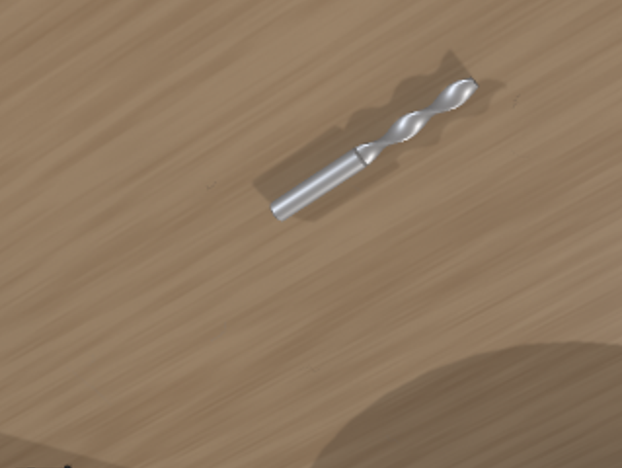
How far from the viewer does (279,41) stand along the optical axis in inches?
8.07

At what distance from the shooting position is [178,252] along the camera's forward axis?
9.24 inches

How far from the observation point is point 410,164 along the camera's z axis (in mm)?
220

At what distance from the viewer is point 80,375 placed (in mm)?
255

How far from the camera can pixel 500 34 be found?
0.20m

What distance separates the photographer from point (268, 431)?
0.869 feet

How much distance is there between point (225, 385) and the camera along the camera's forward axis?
0.841 feet

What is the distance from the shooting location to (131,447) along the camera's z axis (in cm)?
26.8

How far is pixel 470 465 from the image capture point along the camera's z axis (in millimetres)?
270
